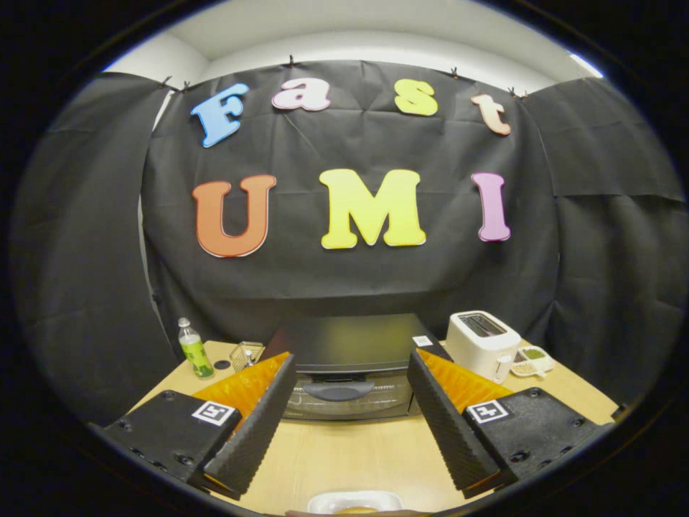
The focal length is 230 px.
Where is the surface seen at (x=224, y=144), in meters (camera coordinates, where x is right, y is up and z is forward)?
(-0.466, 0.508, 0.719)

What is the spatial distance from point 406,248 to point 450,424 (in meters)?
0.712

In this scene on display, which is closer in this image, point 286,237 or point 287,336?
point 287,336

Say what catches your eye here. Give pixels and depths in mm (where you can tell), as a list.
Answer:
- wooden table (354, 452)
- white dish (354, 500)
- white pop-up toaster (481, 342): 399 mm
- small white tray (530, 361): 440 mm
- green-labelled bottle (194, 350): 449 mm
- black toaster oven (347, 365): 332 mm

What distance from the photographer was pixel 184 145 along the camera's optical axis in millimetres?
682

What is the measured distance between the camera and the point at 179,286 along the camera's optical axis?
70.8 centimetres

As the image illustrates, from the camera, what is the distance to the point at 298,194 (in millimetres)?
747

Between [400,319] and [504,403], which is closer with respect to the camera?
[504,403]

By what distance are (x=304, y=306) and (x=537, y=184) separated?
115.4cm

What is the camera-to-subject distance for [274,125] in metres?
0.727

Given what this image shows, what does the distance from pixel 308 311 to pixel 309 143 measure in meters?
0.670

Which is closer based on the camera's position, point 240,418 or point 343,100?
point 240,418

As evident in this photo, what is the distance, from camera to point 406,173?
0.773 meters

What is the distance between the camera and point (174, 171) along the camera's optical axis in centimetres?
67.4

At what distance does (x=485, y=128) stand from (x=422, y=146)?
372mm

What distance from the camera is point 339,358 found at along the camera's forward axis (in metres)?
0.353

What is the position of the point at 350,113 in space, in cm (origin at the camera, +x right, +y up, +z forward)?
(1.8, 64.6, 74.8)

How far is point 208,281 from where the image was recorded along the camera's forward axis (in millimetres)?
708
